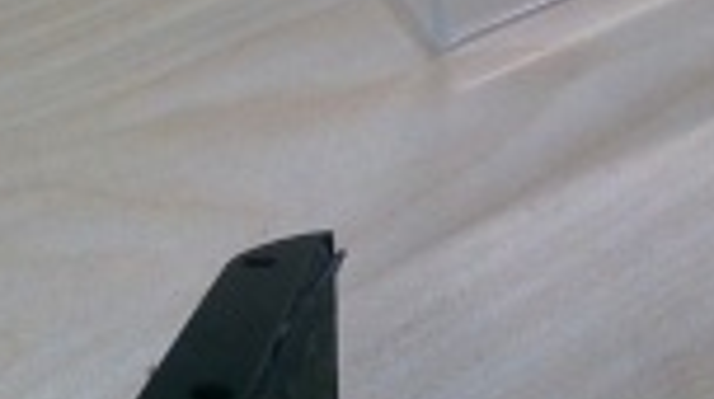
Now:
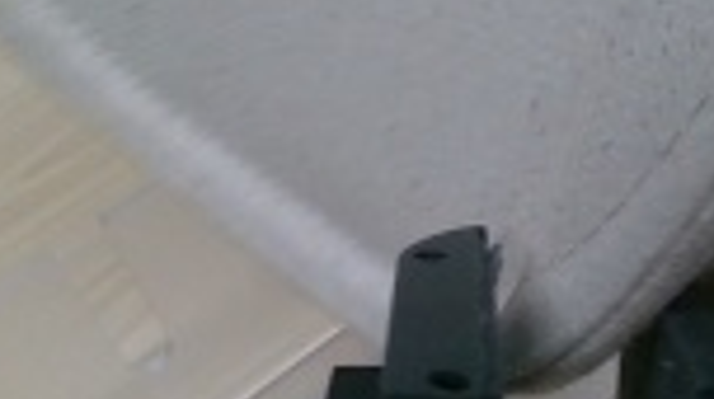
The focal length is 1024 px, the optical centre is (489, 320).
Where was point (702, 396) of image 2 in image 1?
on the gripper
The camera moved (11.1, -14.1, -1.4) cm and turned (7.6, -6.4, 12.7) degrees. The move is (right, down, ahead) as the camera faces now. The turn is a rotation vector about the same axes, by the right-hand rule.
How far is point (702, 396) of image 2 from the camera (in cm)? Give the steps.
Same point in image 1: it moves with the camera, so can't triangulate
Depth ~ 8.3 cm
